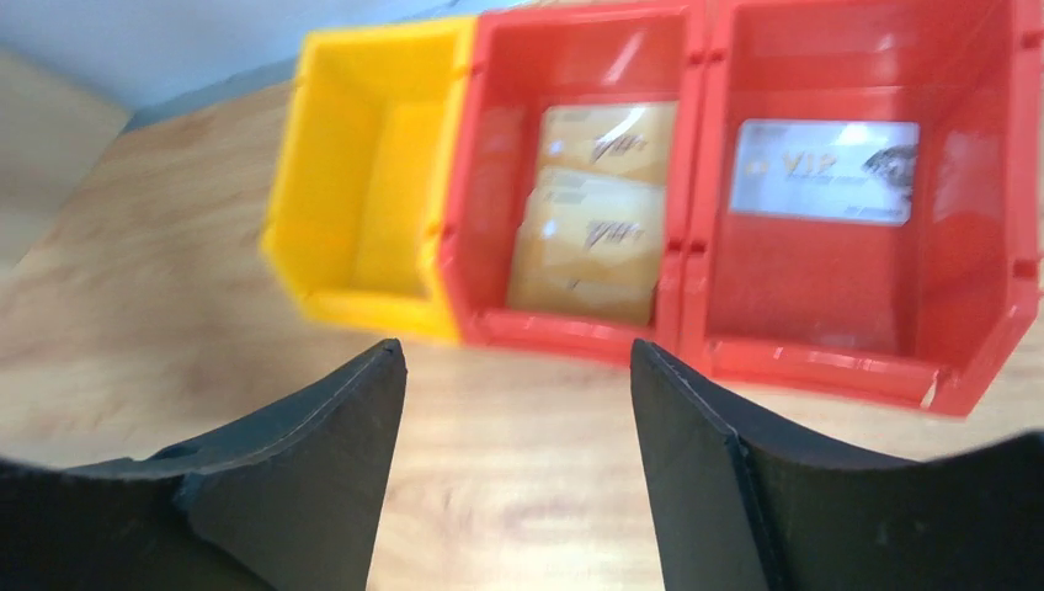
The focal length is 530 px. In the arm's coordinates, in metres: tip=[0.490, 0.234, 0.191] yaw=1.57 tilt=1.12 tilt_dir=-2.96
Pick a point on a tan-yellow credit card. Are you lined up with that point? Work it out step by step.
Tan-yellow credit card: pixel (600, 138)
Spot straight below the gripper: (612, 382)
Gap right in the picture ~ 0.000 m
Gap up in the picture ~ 0.153 m
Picture right, in the arm's axes = (cos(yaw), sin(yaw)) = (cos(1.57), sin(1.57)) = (0.001, 1.000)
Picture up, in the arm's axes = (-sin(yaw), cos(yaw)) = (-1.000, 0.001)
Move = gap right * picture right + gap up * picture up = 0.000 * (0.001, 1.000) + 0.153 * (-1.000, 0.001) = (-0.153, 0.000) m
Goal = tip + move = (0.490, 0.234) + (-0.153, 0.000) = (0.337, 0.234) m
Distance to move = sqrt((-0.153)**2 + 0.000**2) = 0.153 m
Lined up (within 0.02 m)? 0.153 >= 0.02, so no
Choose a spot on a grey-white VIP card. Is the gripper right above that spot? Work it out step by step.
Grey-white VIP card: pixel (820, 169)
Spot straight below the gripper: (612, 382)
Gap right in the picture ~ 0.120 m
Gap up in the picture ~ 0.113 m
Picture right, in the arm's axes = (cos(yaw), sin(yaw)) = (cos(1.57), sin(1.57)) = (0.001, 1.000)
Picture up, in the arm's axes = (-sin(yaw), cos(yaw)) = (-1.000, 0.001)
Move = gap right * picture right + gap up * picture up = 0.120 * (0.001, 1.000) + 0.113 * (-1.000, 0.001) = (-0.113, 0.120) m
Goal = tip + move = (0.490, 0.234) + (-0.113, 0.120) = (0.377, 0.354) m
Distance to move = sqrt((-0.113)**2 + 0.120**2) = 0.165 m
Lined up (within 0.02 m)? 0.165 >= 0.02, so no
